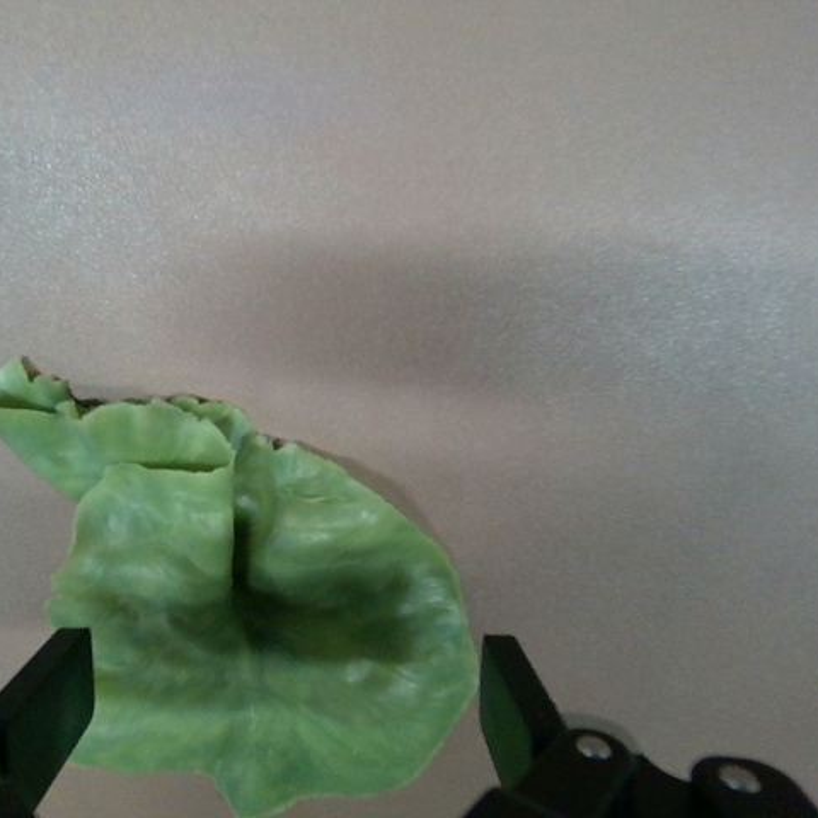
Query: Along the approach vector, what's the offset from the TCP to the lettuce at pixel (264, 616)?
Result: approximately 0.6 cm
